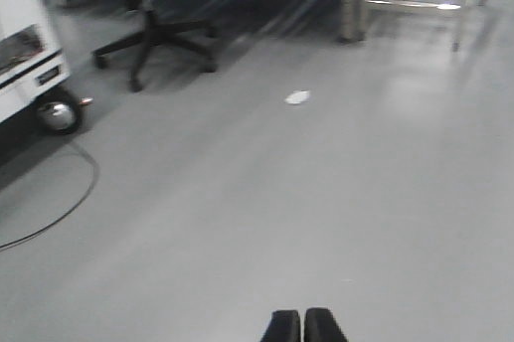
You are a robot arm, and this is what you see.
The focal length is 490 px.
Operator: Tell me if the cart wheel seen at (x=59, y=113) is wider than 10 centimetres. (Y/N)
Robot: Y
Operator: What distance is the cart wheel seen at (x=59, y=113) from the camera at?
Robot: 78.7 inches, roughly.
